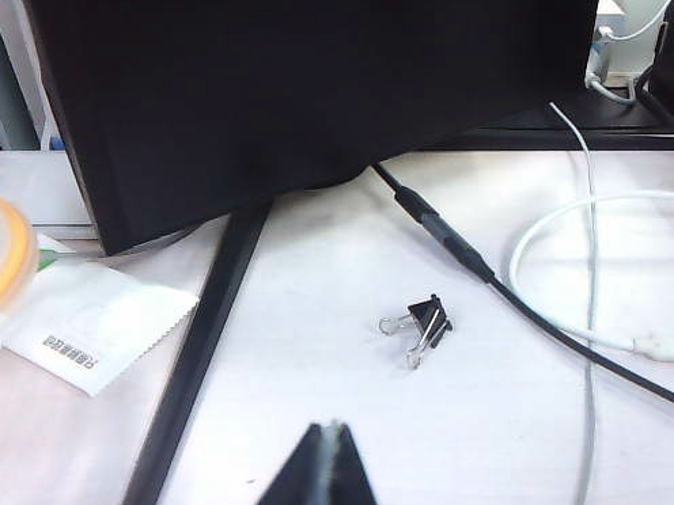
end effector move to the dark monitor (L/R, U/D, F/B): left 3.3cm, up 0.6cm, forward 25.4cm
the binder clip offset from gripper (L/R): right 2.7cm
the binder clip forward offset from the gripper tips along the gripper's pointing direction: 17.5cm
